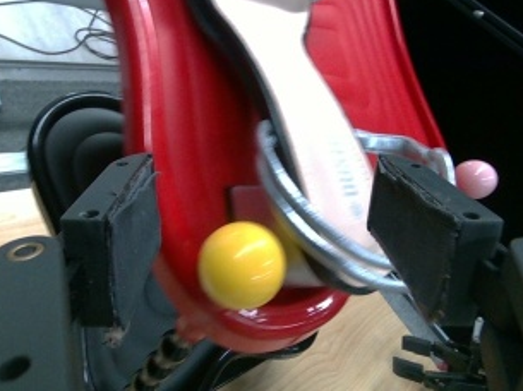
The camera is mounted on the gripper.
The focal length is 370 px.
Can you tell how far the yellow ball cap is from the camera? Answer in cm. Use a full sentence.
The yellow ball cap lies at roughly 12.7 centimetres from the camera.
What's the grasp width for the yellow ball cap? Answer in cm. Use a full sentence.
The width of the yellow ball cap is 3.0 centimetres.
